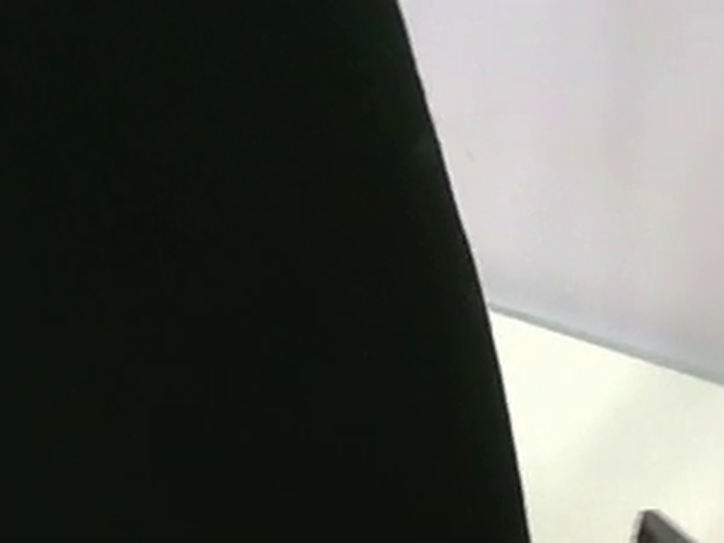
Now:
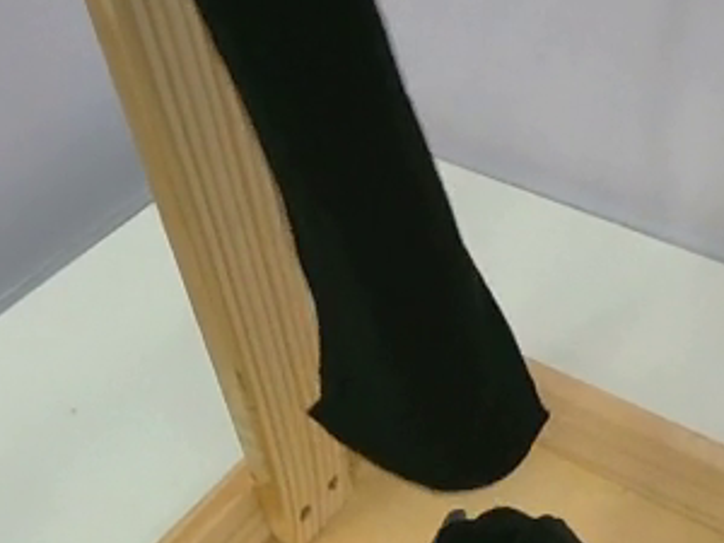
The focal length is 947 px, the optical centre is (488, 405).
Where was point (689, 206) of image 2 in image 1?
[652, 312]
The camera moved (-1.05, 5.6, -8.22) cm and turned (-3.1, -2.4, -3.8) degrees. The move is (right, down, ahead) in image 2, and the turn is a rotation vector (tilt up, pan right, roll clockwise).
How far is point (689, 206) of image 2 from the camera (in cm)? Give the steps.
Match in image 1: (652, 312)
Lens distortion: small
Corrected for the turn = (652, 312) rotated by (3.1, 2.4, 3.8) degrees = (702, 272)
Disparity in y = 272 - 206 = 66 px
Pixels from centre = 272 - 405 = -133 px
Depth = (focal length · move down - pixels from centre · move ahead) / disparity = (947 · 5.6 - (-133) · (-8.22)) / 66 = (5303.2 - 1093.26) / 66 = 4209.94 / 66 = 63.8 cm
